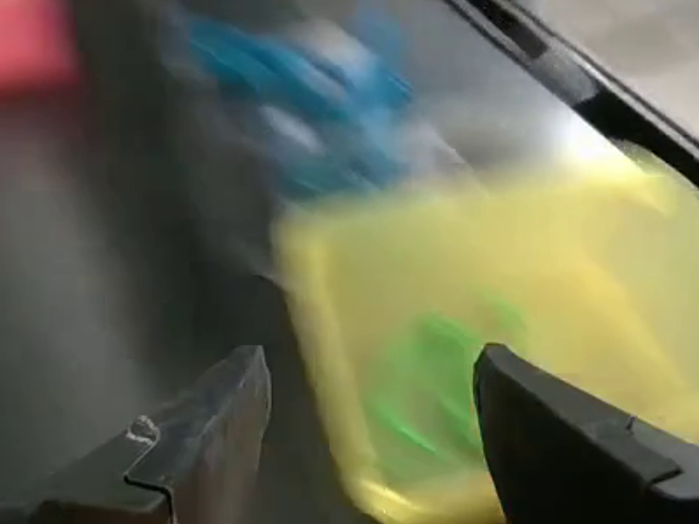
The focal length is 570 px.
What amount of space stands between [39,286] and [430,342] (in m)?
0.20

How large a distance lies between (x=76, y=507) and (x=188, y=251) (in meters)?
0.28

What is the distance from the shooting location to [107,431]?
0.807 feet

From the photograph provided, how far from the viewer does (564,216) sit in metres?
0.31

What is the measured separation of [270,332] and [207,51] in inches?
9.25

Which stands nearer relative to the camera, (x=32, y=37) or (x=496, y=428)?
(x=496, y=428)

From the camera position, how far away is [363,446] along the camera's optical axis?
0.811 feet

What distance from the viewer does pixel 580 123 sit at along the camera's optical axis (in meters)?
0.39

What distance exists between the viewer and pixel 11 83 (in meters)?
0.38

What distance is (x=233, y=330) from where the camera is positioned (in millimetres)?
280

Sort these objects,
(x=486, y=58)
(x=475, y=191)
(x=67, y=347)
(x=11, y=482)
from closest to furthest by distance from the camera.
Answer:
(x=11, y=482) → (x=67, y=347) → (x=475, y=191) → (x=486, y=58)

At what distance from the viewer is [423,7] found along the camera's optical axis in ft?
1.51

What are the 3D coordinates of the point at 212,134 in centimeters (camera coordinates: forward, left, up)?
(36.1, 8.7, 8.1)

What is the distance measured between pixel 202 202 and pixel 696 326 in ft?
0.87

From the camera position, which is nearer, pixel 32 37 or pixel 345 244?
pixel 345 244

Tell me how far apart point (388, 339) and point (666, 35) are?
2.03 metres

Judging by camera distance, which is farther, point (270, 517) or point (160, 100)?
point (160, 100)

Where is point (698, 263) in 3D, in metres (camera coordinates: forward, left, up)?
(0.283, -0.170, -0.001)

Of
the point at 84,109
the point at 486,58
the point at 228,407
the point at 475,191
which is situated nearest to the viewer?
the point at 228,407

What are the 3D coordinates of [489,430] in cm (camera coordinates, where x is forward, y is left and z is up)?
(9.8, -2.4, -2.9)

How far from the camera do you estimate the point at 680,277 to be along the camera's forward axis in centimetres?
28.4

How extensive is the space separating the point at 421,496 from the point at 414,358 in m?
0.06

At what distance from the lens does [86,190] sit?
0.33m
